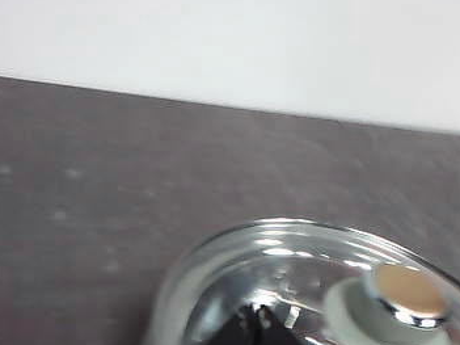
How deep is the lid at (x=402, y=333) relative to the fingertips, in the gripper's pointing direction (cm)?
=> 12.8
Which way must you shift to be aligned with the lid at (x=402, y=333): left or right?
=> right
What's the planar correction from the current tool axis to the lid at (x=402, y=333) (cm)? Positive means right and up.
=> [7.1, -8.5]
